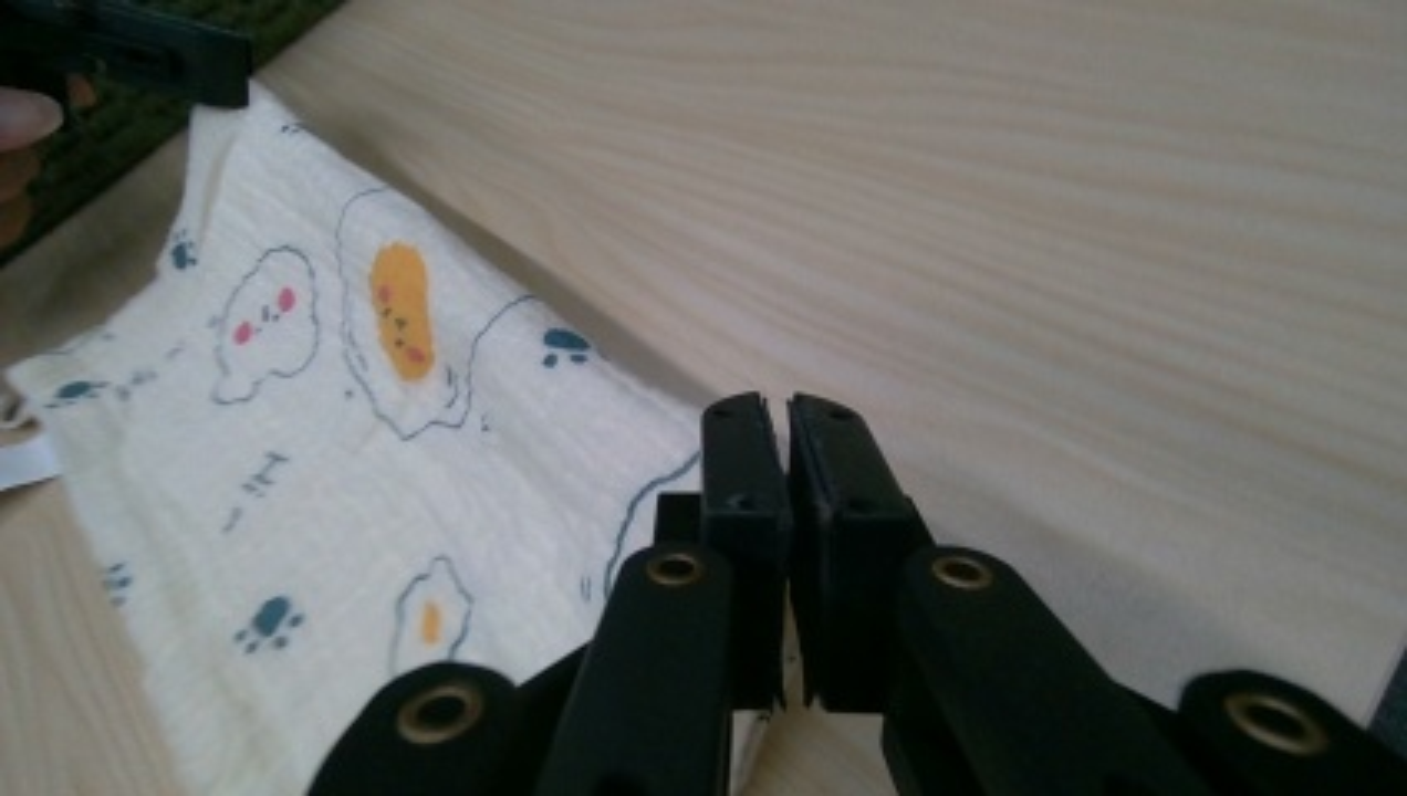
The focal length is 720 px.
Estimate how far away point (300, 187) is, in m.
0.236
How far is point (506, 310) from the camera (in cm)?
18.2
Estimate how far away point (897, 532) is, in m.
0.073
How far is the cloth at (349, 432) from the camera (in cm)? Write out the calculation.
Actual size ≈ 14.2 cm
Edge pixels: (153, 697), (479, 257)
Size in the image = √((479 - 153)² + (697 - 257)²) = 548 px
Distance from the camera = focal length × actual size / size in the image = 720 × 14.2 / 548 = 18.7 cm
